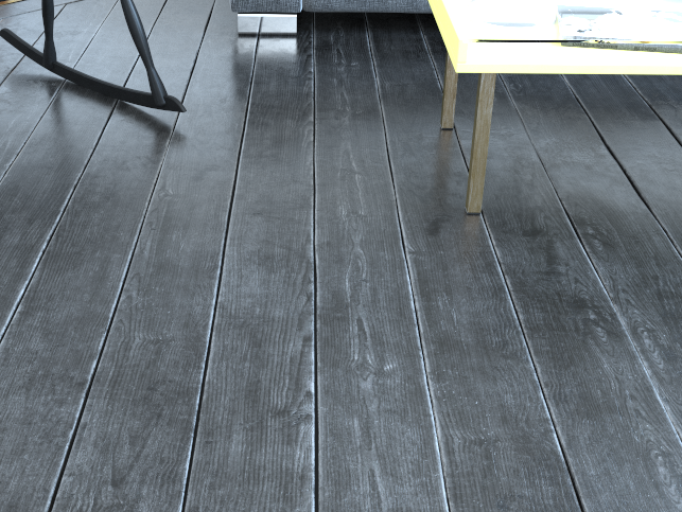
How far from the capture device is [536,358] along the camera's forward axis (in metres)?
1.54

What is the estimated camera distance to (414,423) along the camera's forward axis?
55.3 inches

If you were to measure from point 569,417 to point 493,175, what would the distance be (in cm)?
78

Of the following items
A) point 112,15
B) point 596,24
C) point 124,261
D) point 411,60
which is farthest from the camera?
point 596,24

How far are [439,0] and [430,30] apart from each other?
1082mm

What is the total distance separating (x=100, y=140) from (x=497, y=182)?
94 centimetres

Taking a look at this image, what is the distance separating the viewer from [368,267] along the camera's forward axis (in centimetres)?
176

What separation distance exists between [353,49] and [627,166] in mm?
975

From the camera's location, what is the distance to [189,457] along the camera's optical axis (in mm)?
1324

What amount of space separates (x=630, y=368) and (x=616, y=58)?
0.57 m

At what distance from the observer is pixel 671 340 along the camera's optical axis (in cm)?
160

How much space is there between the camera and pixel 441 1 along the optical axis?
1.88m

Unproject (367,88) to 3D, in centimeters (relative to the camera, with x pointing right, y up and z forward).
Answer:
(7, 46, 252)

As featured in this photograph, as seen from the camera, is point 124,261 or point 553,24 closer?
point 124,261

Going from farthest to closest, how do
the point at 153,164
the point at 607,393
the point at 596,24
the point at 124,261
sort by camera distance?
the point at 596,24
the point at 153,164
the point at 124,261
the point at 607,393

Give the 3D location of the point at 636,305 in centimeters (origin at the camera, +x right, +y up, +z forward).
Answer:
(51, -8, 169)

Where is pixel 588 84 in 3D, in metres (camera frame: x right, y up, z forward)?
(0.67, 0.47, 2.59)

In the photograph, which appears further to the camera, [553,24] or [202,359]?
[553,24]

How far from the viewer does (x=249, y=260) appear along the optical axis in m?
1.77

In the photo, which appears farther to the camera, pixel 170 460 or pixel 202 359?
pixel 202 359

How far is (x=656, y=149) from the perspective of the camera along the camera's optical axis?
224 centimetres

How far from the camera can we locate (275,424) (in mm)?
1387

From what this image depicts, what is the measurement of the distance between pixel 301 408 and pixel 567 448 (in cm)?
38
